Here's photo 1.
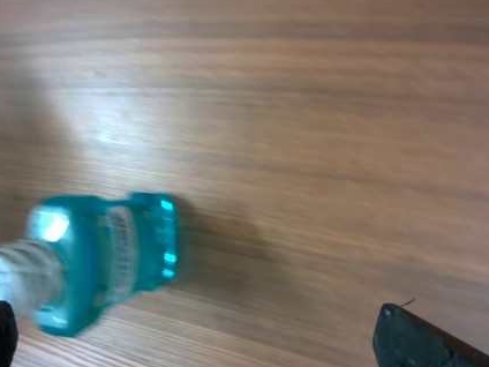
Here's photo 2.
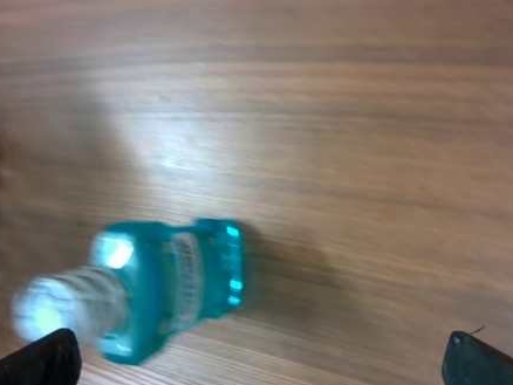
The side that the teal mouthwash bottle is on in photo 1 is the left.
